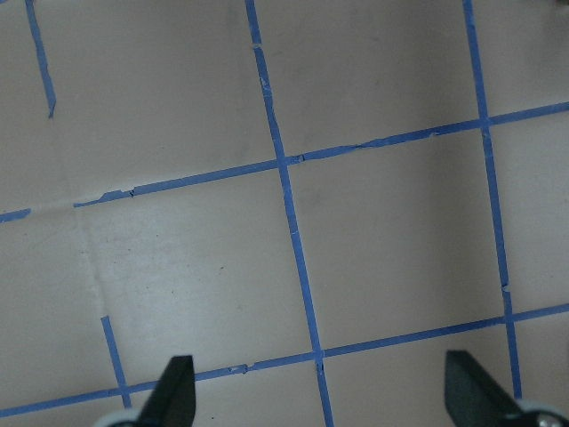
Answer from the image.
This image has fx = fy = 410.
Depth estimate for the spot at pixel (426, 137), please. 0.475 meters
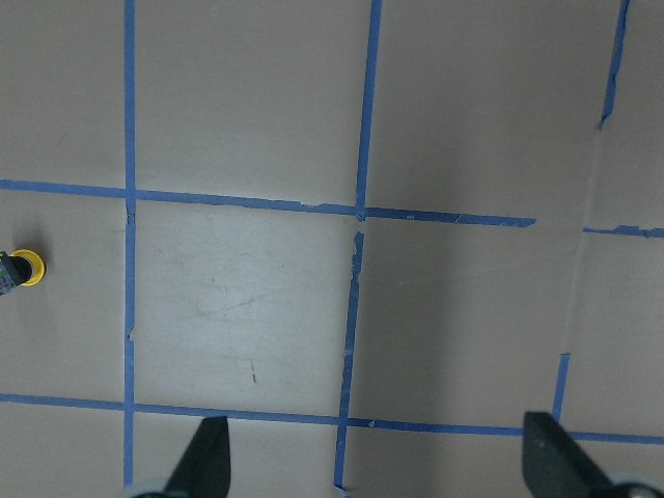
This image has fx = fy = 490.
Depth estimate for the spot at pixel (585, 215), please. 0.507 meters
